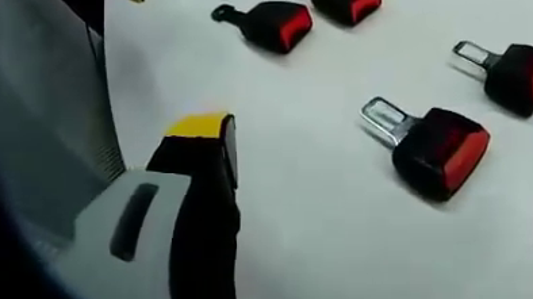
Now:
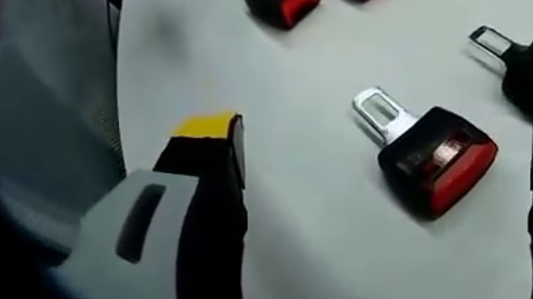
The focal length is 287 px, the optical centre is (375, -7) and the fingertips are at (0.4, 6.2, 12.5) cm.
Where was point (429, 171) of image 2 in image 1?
[440, 159]
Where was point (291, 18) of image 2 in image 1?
[289, 42]
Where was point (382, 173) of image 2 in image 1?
[395, 168]
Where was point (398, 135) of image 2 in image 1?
[404, 136]
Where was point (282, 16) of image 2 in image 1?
[280, 41]
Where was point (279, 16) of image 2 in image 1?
[277, 41]
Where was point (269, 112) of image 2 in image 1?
[281, 128]
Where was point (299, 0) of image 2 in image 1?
[295, 26]
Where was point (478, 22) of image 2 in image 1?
[457, 37]
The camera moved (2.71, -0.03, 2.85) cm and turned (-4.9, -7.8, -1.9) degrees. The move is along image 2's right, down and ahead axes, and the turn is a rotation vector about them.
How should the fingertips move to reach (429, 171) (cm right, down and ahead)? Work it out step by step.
Same point in image 1: (440, 159)
Lens distortion: large, but it mostly cancels out here
Without the rotation = (440, 159) rotated by (4.9, 7.8, 1.9) degrees = (473, 136)
Disparity in x = 473 − 429 = 44 px
Pixels from centre = 473 − 375 = 98 px
Depth = (focal length × move right − pixels from centre × move ahead) ÷ disparity = (287 × 2.71 − 98 × 2.85) ÷ 44 = (777.77 − 279.3) ÷ 44 = 498.47 ÷ 44 = 11.3 cm
Right of the camera ≈ 2.5 cm
Down from the camera ≈ 8.2 cm
From the fingertips = (right, down, depth) − fingertips = (2.5, 8.2, 11.3) − (0.4, 6.2, 12.5) = (2.1, 2.0, -1.2) cm
Would closing now pinch that exact spot? no
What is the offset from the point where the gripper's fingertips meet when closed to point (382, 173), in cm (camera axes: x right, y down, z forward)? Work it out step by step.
Same point in image 1: (395, 168)
Lens distortion: large, but it mostly cancels out here
Without the rotation = (395, 168) rotated by (4.9, 7.8, 1.9) degrees = (428, 140)
Disparity in x = 428 − 382 = 46 px
Pixels from centre = 428 − 375 = 53 px
Depth = (focal length × move right − pixels from centre × move ahead) ÷ disparity = (287 × 2.71 − 53 × 2.85) ÷ 46 = (777.77 − 151.05) ÷ 46 = 626.72 ÷ 46 = 13.6 cm
Right of the camera ≈ 0.4 cm
Down from the camera ≈ 10.0 cm
From the fingertips = (right, down, depth) − fingertips = (0.4, 10.0, 13.6) − (0.4, 6.2, 12.5) = (0.0, 3.8, 1.1) cm
Would closing now pinch that exact spot? no
